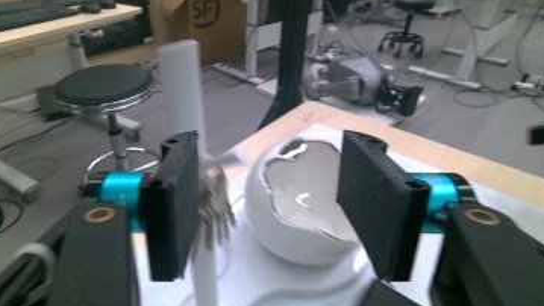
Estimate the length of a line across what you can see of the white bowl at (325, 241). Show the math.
Physical span ≈ 12.1 cm
Opposite edges: (283, 142), (310, 264)
Span in pixels = √((310 − 283)² + (264 − 142)²) = 125 px
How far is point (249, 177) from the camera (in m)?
0.332
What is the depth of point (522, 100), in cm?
214.8
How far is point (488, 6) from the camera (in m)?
2.083
